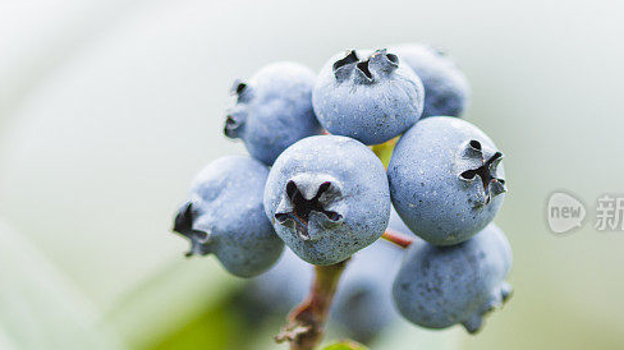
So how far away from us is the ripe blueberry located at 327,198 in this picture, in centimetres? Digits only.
16.1
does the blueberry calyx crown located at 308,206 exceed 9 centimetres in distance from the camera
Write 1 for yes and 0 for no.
1
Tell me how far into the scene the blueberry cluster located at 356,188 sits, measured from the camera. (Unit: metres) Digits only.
0.165
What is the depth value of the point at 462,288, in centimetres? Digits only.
18.0
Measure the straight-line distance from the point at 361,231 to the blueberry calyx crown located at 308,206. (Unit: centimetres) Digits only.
0.7
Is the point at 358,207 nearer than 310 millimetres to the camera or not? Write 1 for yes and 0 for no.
1
